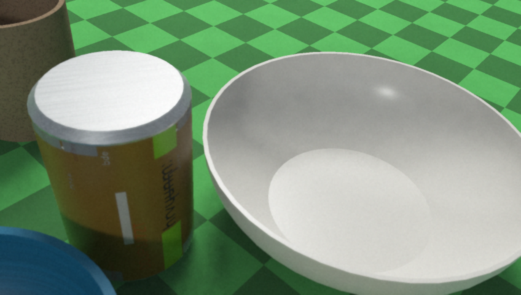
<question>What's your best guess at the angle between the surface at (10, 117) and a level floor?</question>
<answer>88 deg.</answer>
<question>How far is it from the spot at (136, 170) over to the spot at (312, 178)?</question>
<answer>15.8 cm.</answer>
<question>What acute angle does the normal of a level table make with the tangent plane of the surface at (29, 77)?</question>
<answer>1 deg.</answer>
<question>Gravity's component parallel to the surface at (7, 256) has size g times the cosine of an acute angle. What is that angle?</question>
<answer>13 deg.</answer>
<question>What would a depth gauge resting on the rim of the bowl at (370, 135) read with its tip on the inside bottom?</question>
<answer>6.0 cm.</answer>
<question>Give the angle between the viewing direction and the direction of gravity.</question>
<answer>49 deg.</answer>
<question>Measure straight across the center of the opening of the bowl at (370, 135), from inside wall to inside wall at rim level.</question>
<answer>19.8 cm.</answer>
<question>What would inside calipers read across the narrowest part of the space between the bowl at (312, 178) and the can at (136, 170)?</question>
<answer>0.7 cm.</answer>
